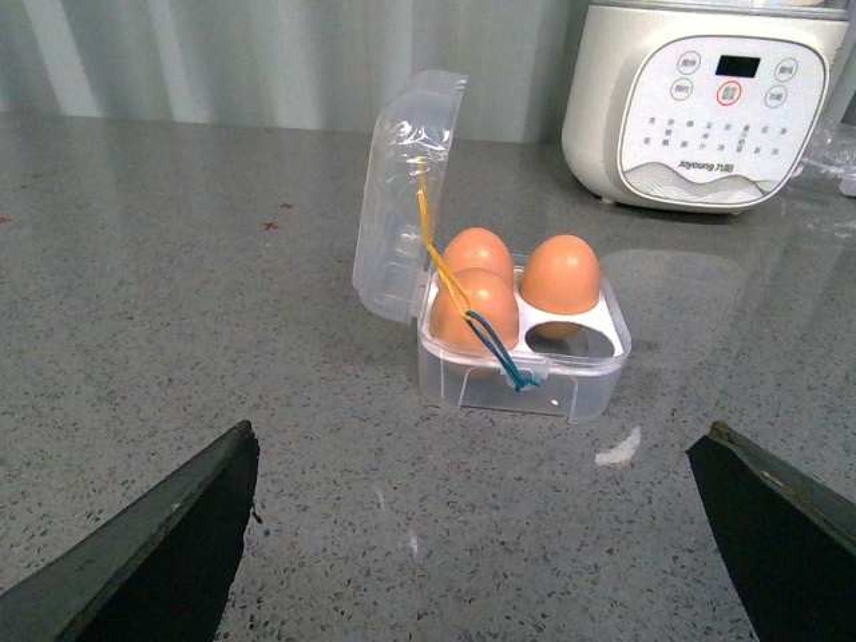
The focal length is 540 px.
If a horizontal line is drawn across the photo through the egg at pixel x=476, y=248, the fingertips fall below it.
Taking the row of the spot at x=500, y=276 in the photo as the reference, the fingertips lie below it.
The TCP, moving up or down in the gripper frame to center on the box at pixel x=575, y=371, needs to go 62mm down.
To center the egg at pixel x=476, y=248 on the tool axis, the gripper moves 16mm right and 30mm down.
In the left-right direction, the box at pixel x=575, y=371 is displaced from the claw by 56mm right.
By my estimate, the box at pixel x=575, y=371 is 231mm from the camera.
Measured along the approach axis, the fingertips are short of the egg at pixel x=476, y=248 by 175mm.
